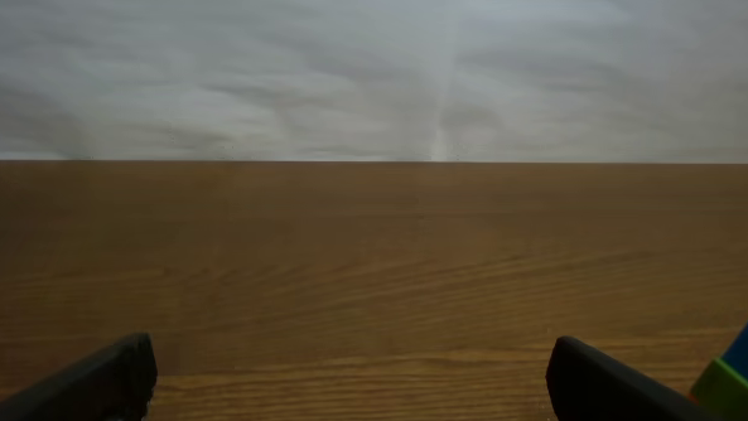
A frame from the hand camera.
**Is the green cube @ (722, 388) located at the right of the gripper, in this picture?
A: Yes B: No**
A

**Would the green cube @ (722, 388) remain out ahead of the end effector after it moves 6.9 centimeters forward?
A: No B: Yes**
B

